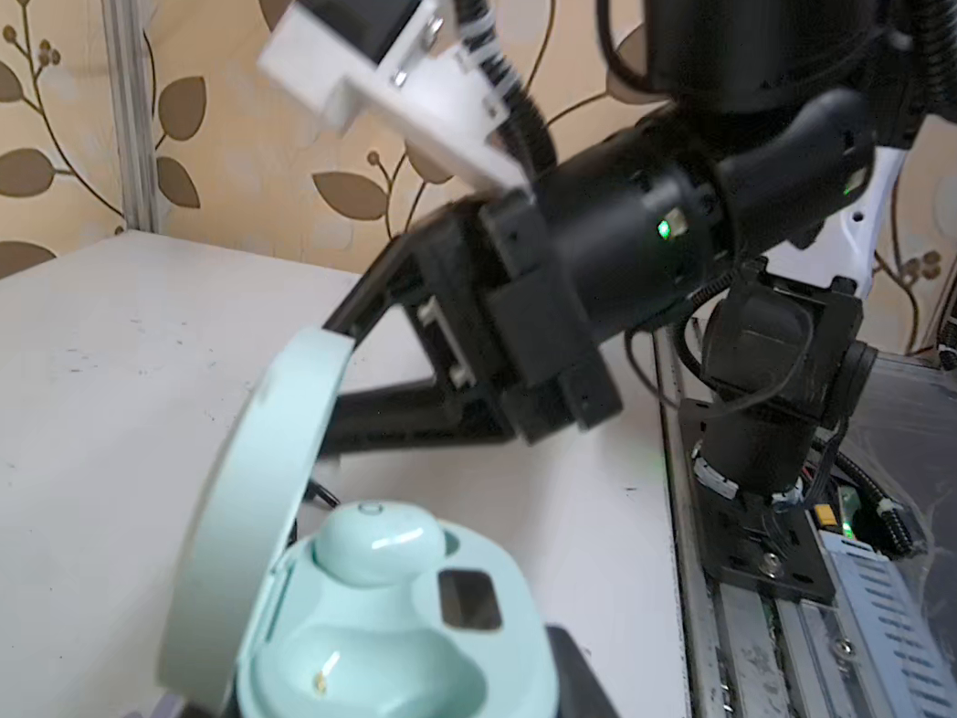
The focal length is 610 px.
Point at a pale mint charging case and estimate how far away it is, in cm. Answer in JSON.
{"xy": [373, 636], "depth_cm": 7.5}
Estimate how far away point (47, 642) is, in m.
0.304
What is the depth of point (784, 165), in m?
0.178
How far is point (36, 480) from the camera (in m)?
0.406
